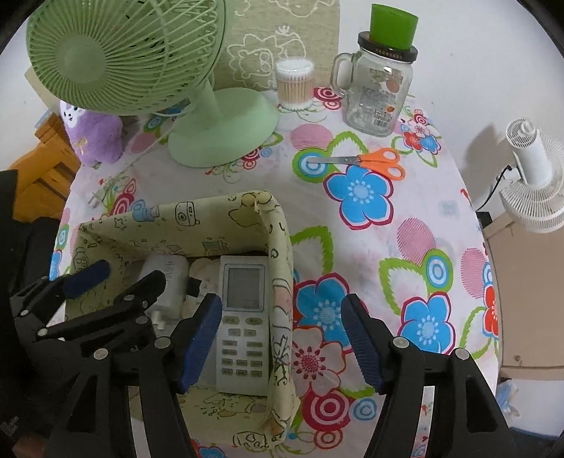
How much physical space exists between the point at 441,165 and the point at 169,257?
366 mm

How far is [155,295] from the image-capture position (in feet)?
0.428

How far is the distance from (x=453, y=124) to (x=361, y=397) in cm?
60.0

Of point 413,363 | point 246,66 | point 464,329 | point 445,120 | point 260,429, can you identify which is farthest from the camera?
point 445,120

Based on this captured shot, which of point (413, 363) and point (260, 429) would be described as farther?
point (260, 429)

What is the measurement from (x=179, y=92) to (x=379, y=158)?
0.246 metres

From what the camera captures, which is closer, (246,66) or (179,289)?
(179,289)

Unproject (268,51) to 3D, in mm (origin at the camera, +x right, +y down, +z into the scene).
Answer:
(-21, -288, 280)

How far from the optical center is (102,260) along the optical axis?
0.527 ft

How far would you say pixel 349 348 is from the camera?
0.602 feet

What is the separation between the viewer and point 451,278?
198 mm

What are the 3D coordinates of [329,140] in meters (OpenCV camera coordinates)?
(0.063, -0.120, 0.283)

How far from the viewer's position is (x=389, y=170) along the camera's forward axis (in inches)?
10.16

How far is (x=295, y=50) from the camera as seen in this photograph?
0.913 ft

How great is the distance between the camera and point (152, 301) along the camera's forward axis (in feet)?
0.409

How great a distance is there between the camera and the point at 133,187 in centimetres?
28.4

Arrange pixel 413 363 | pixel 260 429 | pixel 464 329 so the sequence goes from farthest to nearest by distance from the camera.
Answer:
pixel 464 329, pixel 260 429, pixel 413 363

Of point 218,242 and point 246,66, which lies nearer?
point 218,242

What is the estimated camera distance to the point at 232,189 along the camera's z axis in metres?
0.262

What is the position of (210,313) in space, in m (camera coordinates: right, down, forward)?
(-0.035, 0.041, 0.101)

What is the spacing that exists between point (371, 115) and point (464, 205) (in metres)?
0.176

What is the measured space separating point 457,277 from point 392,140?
206 mm

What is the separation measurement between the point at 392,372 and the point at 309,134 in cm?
29.1
